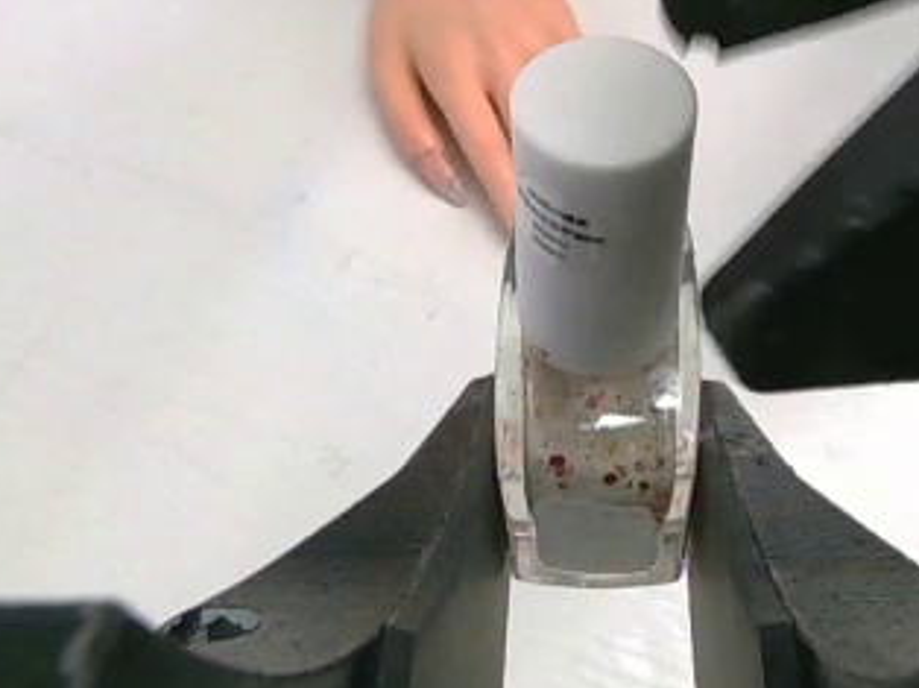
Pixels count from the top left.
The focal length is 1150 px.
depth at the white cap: 9.3 cm
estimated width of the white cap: 1.4 cm
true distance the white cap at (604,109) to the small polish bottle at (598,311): 2.0 cm
